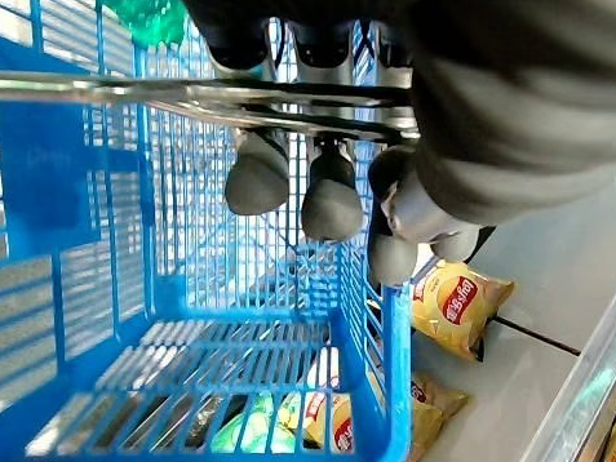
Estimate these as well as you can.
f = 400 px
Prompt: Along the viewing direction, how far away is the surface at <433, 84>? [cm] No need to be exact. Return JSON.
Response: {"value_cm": 6}

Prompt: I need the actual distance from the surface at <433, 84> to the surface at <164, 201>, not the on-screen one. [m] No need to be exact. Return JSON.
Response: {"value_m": 0.41}

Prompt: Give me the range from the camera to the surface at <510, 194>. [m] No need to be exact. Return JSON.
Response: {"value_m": 0.07}

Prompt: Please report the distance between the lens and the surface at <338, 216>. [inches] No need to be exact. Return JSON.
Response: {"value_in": 5}

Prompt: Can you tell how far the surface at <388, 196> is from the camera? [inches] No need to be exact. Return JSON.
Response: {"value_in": 4}

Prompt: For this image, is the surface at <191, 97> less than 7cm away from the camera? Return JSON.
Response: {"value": false}

